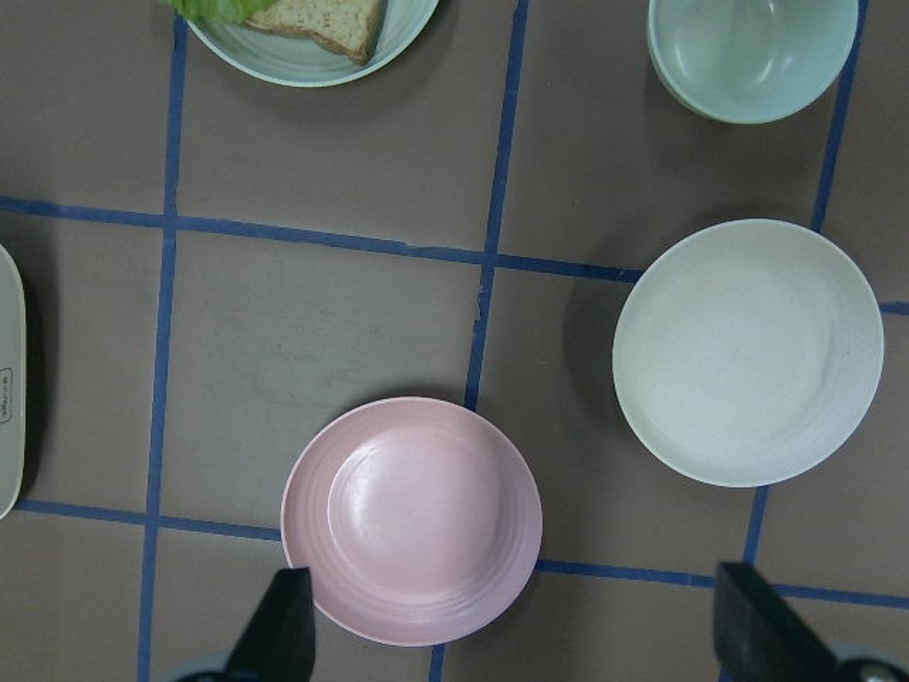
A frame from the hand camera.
For alignment with the pink plate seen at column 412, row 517, the direction of travel is left.
Along the gripper's pointing direction, the pink plate lies ahead of the fingertips by 14.2 inches.
